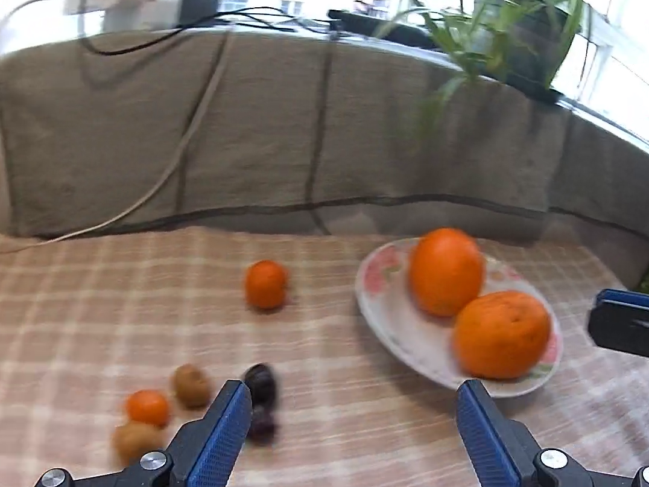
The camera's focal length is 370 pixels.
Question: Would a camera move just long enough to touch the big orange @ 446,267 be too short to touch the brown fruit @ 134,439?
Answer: No.

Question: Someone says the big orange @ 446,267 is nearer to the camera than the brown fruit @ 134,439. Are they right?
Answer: No.

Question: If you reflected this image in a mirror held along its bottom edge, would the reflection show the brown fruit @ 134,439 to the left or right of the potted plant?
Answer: Left.

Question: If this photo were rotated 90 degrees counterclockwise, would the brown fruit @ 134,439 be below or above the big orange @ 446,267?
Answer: Below.

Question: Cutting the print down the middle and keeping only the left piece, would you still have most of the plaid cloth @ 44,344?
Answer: Yes.

